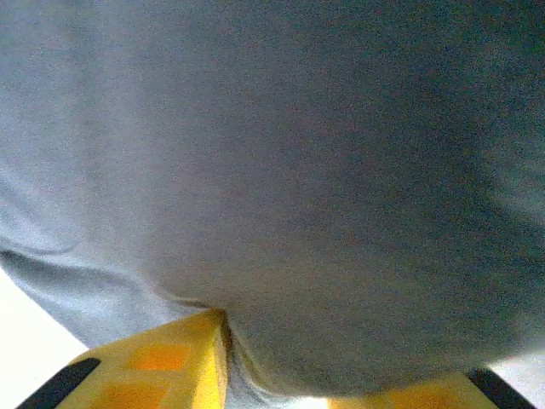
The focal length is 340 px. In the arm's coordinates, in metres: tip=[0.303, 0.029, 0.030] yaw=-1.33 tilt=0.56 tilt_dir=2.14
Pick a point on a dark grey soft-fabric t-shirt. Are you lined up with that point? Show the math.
Dark grey soft-fabric t-shirt: at (315, 169)
Where the gripper would land: (275, 324)
Offset right in the picture ≈ 0.003 m
Offset up in the picture ≈ 0.046 m
Picture right, in the arm's axes = (cos(yaw), sin(yaw)) = (cos(-1.33), sin(-1.33)) = (0.238, -0.971)
Picture up, in the arm's axes = (-sin(yaw), cos(yaw)) = (0.971, 0.238)
Move = offset right · picture right + offset up · picture up = 0.003 · (0.238, -0.971) + 0.046 · (0.971, 0.238) = (0.045, 0.008) m
Target = tip + move = (0.303, 0.029) + (0.045, 0.008) = (0.348, 0.037) m
Distance to move = √(0.045² + 0.008²) = 0.046 m
Lined up (within 0.02 m)? 0.046 ≥ 0.02, so no
